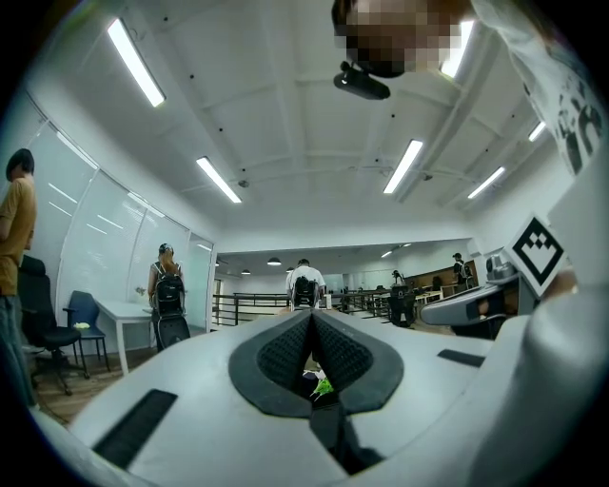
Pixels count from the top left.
> Please report the distance between the lens and pixel [212, 240]. Report lengths in metres.
about 3.55 m
> Please report the distance between the lens and pixel [293, 157]. Report lengths in metres.
about 2.87 m
> Please report the distance between the lens and pixel [261, 116]. Report lengths in metres.
about 1.98 m
> Please report the distance between the lens and pixel [338, 209]. Report lengths in metres.
about 3.90 m
> Please report the distance between the lens and pixel [283, 127]. Report lengths in metres.
about 2.25 m
> Please report the distance between the lens and pixel [247, 226]. Report lengths in metres.
about 3.95 m
> What distance is pixel [195, 252] from the camera at in metres?
about 3.00 m
> Straight-line distance, pixel [195, 252] to pixel [283, 127] in metres?
about 3.41 m
